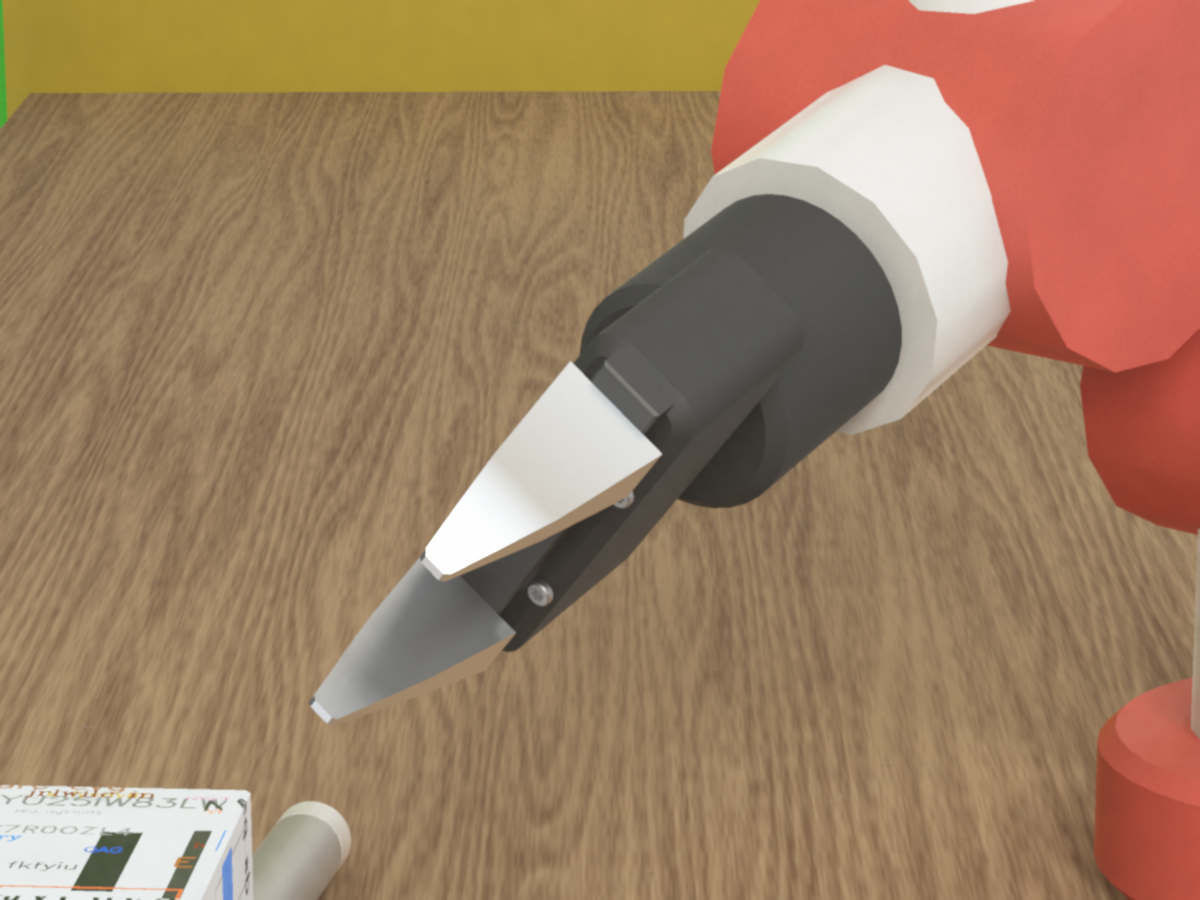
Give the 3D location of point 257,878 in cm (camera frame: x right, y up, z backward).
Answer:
(-7.4, -9.3, -86.9)

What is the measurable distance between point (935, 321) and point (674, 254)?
0.053m

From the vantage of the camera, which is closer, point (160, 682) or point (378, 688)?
point (378, 688)

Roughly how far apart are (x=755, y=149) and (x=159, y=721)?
1.005ft

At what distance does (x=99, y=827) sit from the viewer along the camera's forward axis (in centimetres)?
72.0

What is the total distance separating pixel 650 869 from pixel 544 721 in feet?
0.362

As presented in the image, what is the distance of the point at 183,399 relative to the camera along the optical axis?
1.360 metres

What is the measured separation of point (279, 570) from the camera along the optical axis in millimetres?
1161

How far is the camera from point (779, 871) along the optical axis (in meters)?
0.922

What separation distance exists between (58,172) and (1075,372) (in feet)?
1.820

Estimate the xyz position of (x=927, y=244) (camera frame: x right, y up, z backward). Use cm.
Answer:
(6.3, 3.9, -76.8)

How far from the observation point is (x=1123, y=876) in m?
0.897

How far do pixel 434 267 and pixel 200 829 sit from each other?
858 mm

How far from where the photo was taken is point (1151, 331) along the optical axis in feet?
2.673

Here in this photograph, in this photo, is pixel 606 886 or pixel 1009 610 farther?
pixel 1009 610

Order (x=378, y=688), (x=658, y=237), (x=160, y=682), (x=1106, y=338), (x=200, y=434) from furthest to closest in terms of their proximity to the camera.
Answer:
(x=658, y=237) > (x=200, y=434) > (x=160, y=682) > (x=1106, y=338) > (x=378, y=688)

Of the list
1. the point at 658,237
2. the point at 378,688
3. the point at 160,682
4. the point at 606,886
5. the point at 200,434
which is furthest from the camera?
the point at 658,237

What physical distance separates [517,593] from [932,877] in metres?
0.216

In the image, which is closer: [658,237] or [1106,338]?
[1106,338]

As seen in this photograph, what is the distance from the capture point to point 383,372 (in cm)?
139.7

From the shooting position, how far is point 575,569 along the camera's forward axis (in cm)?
73.2

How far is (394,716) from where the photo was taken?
103.2cm

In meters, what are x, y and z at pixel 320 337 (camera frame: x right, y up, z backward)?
(-0.101, 0.041, -1.449)
